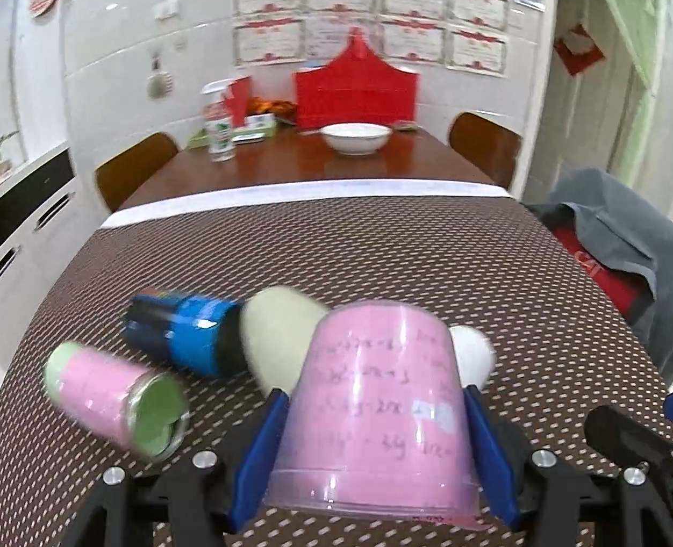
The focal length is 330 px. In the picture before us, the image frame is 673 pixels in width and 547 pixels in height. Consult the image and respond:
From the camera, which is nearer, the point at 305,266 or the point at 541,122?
the point at 305,266

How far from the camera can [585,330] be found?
29.5cm

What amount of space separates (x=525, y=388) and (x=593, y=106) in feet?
7.47

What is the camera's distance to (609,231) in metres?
0.53

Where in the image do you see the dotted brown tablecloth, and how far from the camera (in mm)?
(369, 250), 421 mm

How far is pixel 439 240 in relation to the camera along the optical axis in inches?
17.36

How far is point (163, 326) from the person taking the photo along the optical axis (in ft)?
0.80

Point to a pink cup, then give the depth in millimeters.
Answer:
(377, 407), 80 millimeters

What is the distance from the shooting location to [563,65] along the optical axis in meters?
1.55

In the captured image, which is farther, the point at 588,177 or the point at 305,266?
the point at 588,177

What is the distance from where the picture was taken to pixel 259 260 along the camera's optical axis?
1.353ft

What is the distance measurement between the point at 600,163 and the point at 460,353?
2.26 meters

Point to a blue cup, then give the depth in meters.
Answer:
(187, 332), 0.238 meters

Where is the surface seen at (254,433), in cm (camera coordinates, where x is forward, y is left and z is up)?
(8.4, 2.4, -4.4)

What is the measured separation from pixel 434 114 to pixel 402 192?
35.26 inches

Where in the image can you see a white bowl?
(356, 136)

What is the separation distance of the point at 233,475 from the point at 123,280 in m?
0.43

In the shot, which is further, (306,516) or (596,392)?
(596,392)

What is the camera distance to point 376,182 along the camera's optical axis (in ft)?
2.00

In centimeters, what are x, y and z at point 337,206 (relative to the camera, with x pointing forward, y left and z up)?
(53.0, -0.1, 10.9)

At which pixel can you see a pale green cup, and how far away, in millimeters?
(283, 343), 211 millimeters

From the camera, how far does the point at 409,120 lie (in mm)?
1074
